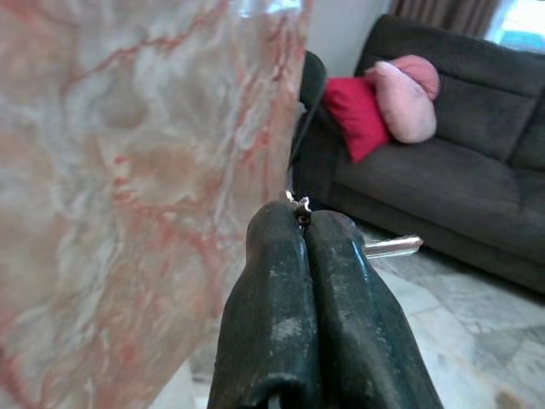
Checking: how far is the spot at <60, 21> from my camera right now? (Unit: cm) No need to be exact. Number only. 26
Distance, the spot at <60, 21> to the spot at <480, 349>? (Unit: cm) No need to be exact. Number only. 128
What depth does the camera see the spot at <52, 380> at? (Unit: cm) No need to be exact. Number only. 35
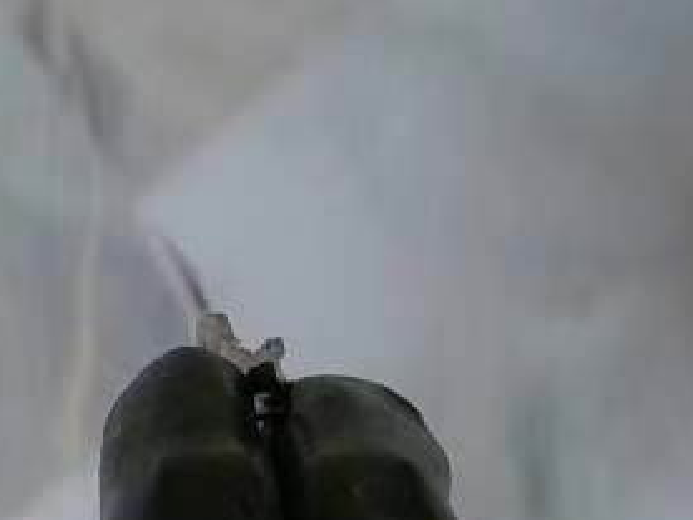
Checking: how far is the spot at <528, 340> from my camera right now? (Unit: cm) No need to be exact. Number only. 71
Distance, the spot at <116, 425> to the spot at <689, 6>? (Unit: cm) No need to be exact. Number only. 85
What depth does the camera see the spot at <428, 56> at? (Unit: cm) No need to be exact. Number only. 80
